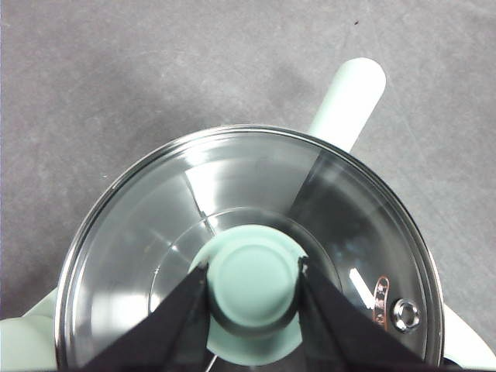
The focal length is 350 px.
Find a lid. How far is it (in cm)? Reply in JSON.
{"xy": [218, 180], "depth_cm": 18.5}
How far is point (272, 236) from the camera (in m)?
0.121
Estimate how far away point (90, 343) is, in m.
0.146
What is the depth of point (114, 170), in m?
0.317
